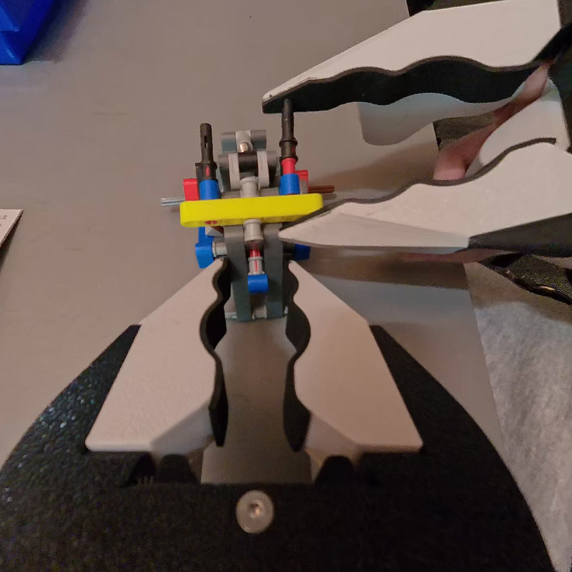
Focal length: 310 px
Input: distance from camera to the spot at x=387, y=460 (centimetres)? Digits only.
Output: 6.2
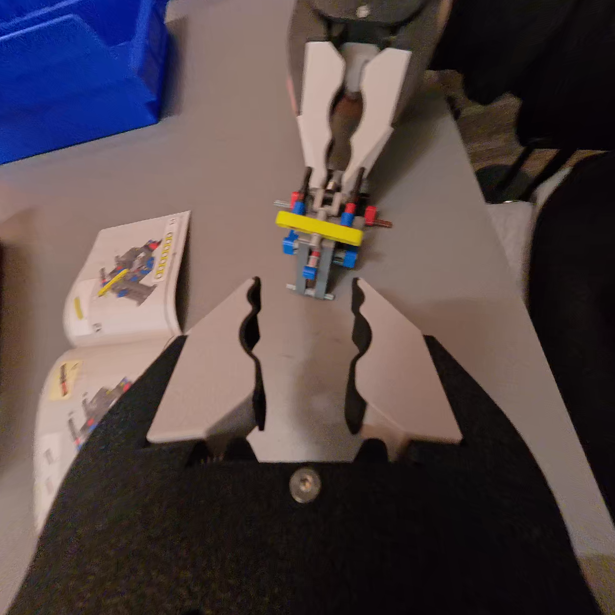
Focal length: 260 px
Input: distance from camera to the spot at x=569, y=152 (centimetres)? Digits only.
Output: 52.9
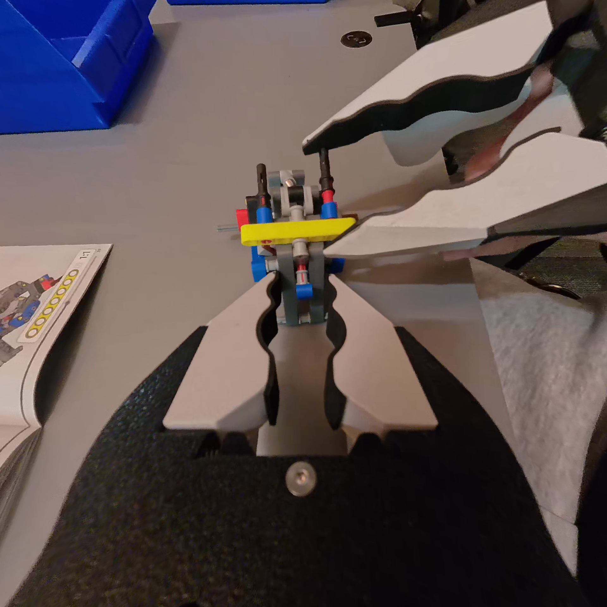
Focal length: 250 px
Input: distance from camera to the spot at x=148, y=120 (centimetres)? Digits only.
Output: 26.1
